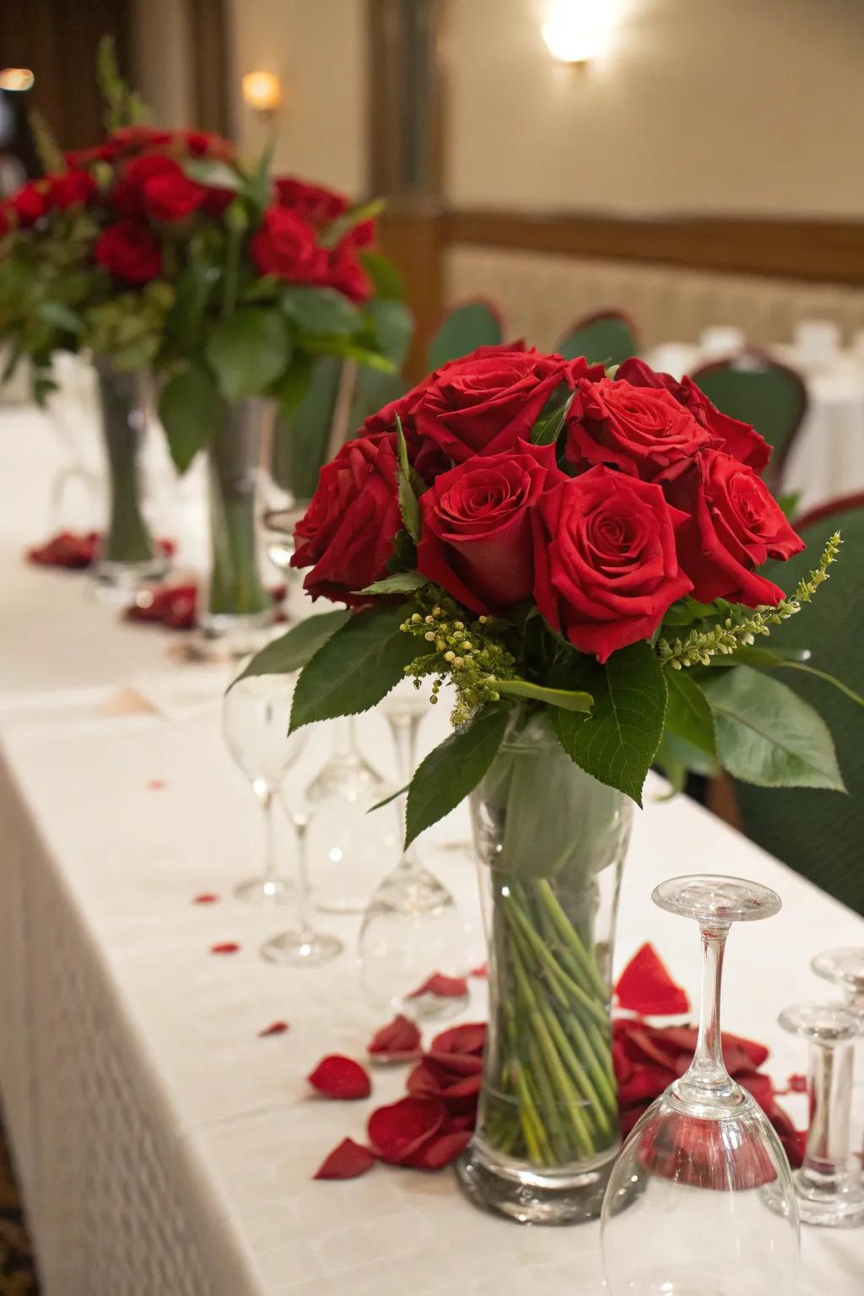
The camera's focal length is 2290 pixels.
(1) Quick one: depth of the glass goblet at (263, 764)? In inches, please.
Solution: 59.6 in
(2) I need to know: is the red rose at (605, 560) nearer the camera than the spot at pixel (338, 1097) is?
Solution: Yep
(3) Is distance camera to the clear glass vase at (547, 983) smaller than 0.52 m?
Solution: Nope
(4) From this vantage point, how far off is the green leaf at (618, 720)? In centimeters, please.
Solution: 107.7 cm
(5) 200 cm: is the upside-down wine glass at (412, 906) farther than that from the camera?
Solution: Nope
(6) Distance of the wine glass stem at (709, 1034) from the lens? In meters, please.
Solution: 1.039 m
